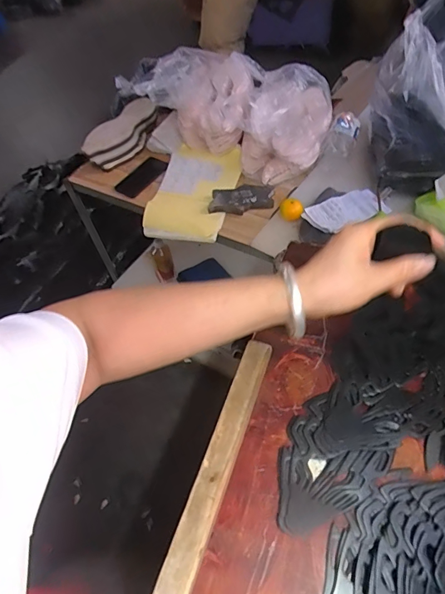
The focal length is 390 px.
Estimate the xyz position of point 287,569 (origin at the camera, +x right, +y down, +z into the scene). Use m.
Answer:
(0.066, 0.276, 0.394)

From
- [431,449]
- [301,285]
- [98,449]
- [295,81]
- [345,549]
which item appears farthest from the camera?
[98,449]

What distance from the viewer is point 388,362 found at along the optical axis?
0.49 meters

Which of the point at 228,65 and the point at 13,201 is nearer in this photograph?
the point at 228,65

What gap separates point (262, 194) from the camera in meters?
0.99

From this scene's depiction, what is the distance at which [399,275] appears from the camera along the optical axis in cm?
32.3

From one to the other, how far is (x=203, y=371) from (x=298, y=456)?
3.066 feet

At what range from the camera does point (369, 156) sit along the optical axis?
99.8 centimetres

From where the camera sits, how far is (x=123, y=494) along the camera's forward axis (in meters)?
1.24

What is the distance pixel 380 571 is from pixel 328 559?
0.162 ft

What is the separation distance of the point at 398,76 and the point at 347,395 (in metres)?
0.68

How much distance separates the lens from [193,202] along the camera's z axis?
1017mm

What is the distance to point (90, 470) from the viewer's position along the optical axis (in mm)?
1259

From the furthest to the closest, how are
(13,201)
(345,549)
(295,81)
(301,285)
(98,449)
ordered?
(13,201) > (98,449) > (295,81) > (345,549) > (301,285)

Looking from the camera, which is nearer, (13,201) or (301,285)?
(301,285)

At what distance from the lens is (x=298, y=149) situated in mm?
969

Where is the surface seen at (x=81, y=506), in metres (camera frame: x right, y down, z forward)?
(-0.437, 0.649, 1.208)

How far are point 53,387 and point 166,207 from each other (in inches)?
31.07

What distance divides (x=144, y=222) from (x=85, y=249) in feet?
1.86

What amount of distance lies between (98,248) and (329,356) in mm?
1150

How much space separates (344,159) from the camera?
1.01m

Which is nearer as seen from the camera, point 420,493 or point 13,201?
point 420,493

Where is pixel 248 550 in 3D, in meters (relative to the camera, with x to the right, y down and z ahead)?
(0.027, 0.264, 0.405)
